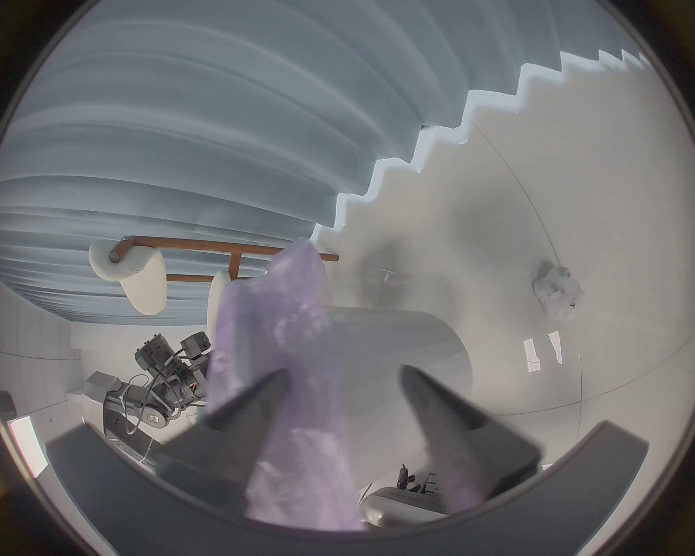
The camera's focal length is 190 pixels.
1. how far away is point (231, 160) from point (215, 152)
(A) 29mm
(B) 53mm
B
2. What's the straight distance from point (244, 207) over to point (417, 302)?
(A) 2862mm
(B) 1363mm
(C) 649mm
C
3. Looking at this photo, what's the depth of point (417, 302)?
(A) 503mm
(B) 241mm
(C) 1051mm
A
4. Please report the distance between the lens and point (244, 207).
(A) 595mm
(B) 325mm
A
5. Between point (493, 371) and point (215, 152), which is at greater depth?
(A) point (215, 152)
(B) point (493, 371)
A
